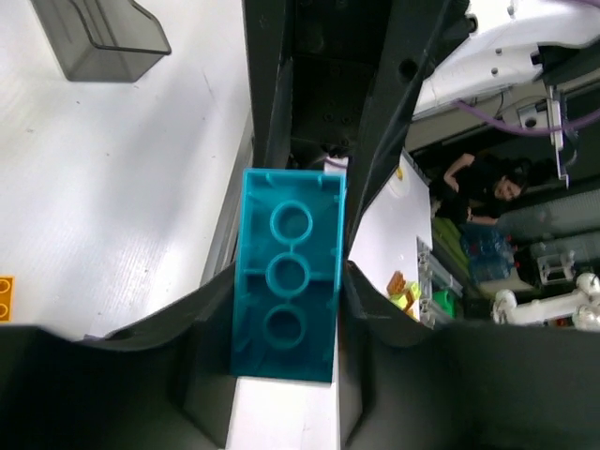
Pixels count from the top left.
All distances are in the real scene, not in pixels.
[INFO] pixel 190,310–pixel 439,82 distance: 0.437 meters
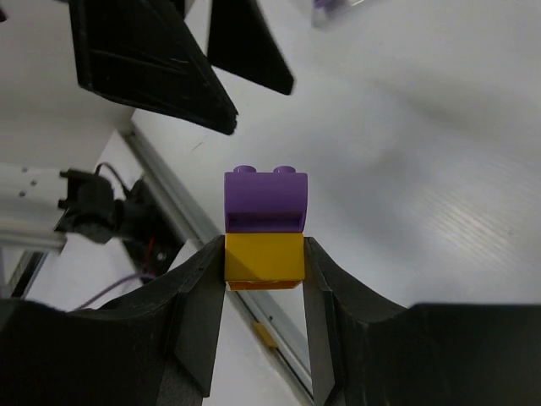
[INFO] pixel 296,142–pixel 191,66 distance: 0.253 meters
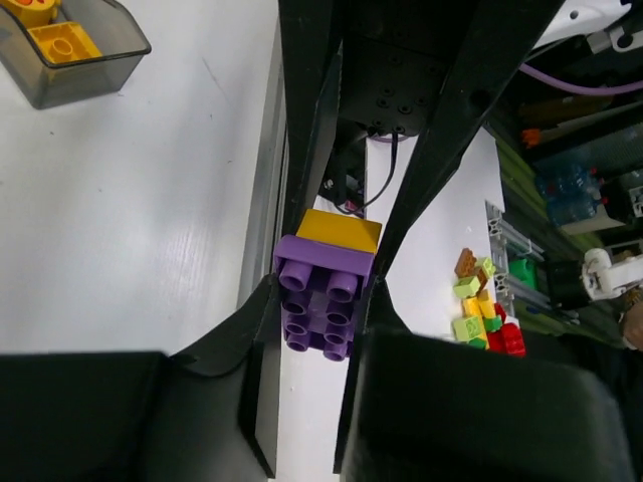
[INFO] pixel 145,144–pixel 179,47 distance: 0.124 meters
